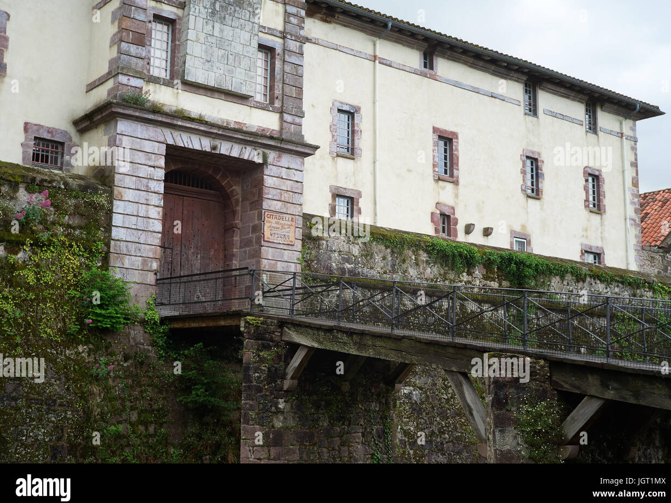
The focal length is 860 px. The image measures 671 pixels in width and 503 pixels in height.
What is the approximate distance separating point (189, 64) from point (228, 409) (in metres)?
6.92

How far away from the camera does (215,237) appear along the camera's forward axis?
1905cm

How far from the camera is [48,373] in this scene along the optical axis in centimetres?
1484

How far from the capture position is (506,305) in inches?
521

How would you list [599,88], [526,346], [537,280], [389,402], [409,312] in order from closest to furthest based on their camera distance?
[526,346], [409,312], [389,402], [537,280], [599,88]

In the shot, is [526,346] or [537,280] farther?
[537,280]

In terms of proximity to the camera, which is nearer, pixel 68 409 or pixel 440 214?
pixel 68 409

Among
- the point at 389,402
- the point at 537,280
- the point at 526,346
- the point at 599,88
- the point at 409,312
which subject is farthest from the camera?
the point at 599,88

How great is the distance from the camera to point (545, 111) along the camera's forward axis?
90.0 feet

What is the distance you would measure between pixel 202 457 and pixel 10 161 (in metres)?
6.89

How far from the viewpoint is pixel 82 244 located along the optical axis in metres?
15.8

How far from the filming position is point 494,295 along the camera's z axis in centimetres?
1334

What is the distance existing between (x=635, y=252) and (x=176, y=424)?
61.0 ft

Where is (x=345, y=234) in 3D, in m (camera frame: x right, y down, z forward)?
(0.22, -0.38, 19.62)

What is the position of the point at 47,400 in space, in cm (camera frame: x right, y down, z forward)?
(-488, 253, 1470)

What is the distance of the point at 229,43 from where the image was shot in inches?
711

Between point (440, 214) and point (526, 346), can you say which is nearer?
point (526, 346)

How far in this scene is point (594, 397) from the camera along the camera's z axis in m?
11.4

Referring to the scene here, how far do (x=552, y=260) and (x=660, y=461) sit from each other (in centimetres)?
1012

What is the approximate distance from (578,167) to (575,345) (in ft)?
56.8

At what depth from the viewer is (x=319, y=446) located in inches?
633

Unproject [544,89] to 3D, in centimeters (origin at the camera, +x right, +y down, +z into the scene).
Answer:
(664, -516, 2748)

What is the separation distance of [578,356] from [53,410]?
870 centimetres
